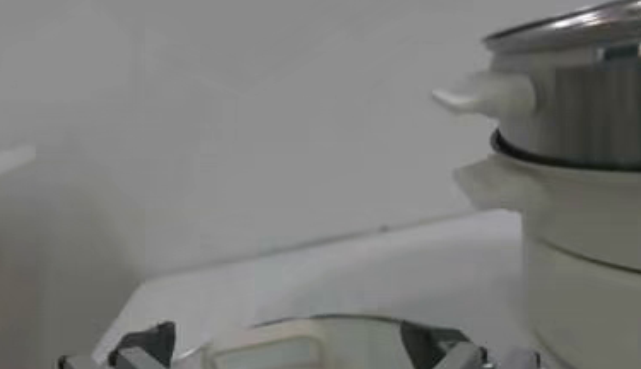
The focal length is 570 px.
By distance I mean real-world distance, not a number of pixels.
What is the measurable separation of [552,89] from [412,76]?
378 mm

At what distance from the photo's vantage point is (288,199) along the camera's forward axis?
72.7cm

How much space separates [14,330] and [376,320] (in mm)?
577

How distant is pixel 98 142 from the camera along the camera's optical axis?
71.1 centimetres

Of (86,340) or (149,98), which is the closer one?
(149,98)

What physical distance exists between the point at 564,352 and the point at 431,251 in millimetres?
260

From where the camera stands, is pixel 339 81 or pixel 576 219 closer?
pixel 576 219

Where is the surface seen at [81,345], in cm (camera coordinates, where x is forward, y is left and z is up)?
(77.8, 34.8, -23.5)

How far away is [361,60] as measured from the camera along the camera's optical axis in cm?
68.7

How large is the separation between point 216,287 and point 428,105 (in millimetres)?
335

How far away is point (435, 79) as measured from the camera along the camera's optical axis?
0.691m

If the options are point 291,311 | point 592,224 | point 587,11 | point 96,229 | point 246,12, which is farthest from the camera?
point 96,229

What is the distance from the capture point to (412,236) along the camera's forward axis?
691mm

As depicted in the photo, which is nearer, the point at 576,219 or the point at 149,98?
the point at 576,219

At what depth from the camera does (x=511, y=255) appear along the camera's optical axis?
1.912 ft

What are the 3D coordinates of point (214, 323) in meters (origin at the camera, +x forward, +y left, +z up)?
(0.563, 0.109, -0.142)

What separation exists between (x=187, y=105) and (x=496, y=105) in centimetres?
45.1

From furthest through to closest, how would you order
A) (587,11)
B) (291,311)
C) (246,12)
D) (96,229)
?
(96,229) → (246,12) → (291,311) → (587,11)

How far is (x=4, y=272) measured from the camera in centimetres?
75.4

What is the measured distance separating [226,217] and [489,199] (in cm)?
43.5

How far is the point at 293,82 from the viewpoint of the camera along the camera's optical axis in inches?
27.28

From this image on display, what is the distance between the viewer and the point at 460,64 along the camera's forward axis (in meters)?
0.687

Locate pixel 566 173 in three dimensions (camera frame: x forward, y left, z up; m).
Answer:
(0.322, -0.132, 0.006)
